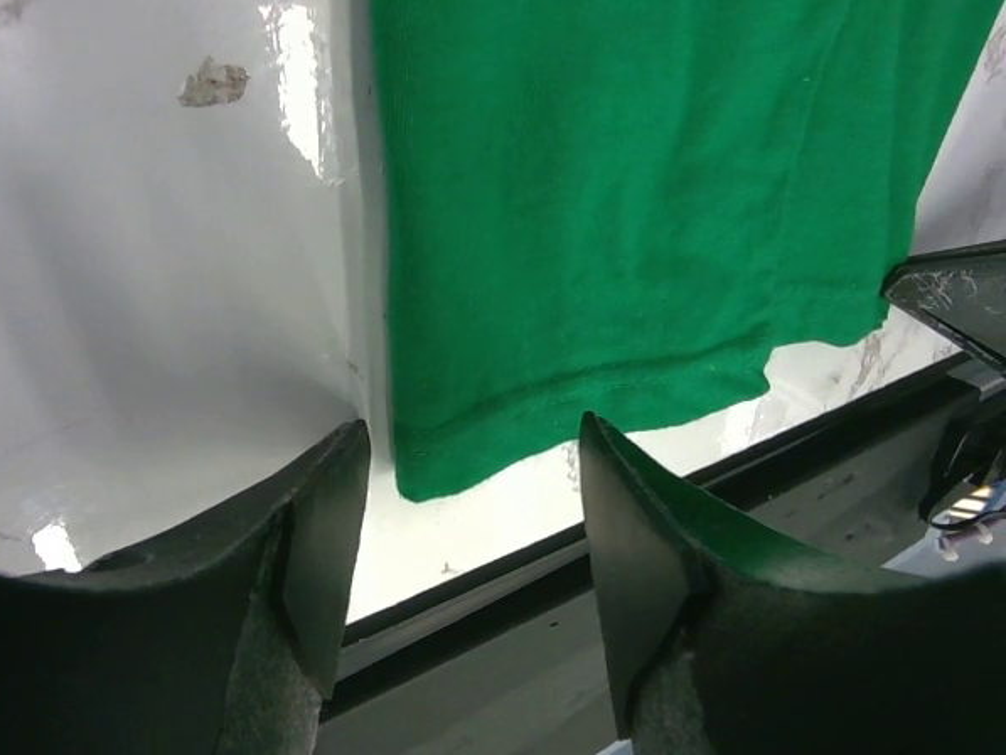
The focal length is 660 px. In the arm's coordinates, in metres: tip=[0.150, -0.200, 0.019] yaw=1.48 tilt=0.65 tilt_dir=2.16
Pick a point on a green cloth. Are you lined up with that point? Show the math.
Green cloth: at (659, 152)
Going straight down, the gripper lands at: (458, 426)
Offset right in the image ≈ 0.055 m
Offset up in the image ≈ 0.056 m
Image right, in the arm's axes = (cos(yaw), sin(yaw)) = (cos(1.48), sin(1.48)) = (0.091, 0.996)
Image up, in the arm's axes = (-sin(yaw), cos(yaw)) = (-0.996, 0.091)
Move = offset right · image right + offset up · image up = 0.055 · (0.091, 0.996) + 0.056 · (-0.996, 0.091) = (-0.051, 0.060) m
Target = tip + move = (0.150, -0.200) + (-0.051, 0.060) = (0.099, -0.140) m
Length of the move = √((-0.051)² + 0.060²) = 0.079 m
Lined up (within 0.02 m)? 0.079 ≥ 0.02, so no
